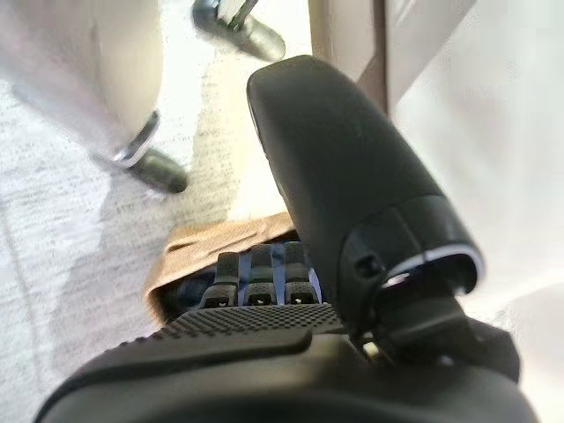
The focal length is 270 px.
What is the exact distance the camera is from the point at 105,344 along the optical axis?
709mm

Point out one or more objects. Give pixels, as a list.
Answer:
- basket (221,236)

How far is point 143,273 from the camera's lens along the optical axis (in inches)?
27.53

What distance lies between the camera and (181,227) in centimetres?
70.4

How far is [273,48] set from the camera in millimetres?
644

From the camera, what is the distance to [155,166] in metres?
0.634

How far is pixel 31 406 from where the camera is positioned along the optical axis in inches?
26.91

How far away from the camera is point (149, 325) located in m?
0.734

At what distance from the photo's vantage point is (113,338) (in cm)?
71.2

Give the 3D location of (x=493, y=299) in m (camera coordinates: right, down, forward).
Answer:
(0.338, 0.146, 0.427)
